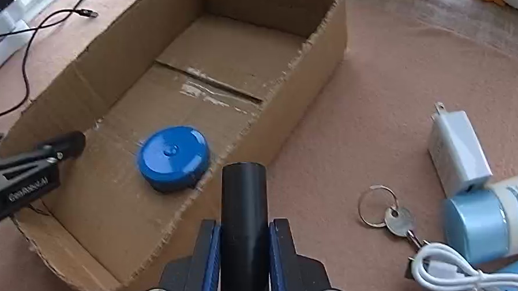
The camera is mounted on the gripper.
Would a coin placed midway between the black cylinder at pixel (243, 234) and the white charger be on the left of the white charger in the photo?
yes

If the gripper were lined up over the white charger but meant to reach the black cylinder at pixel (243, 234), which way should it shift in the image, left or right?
left

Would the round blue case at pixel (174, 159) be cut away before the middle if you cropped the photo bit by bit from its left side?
yes

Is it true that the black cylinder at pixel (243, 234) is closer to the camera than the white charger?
yes

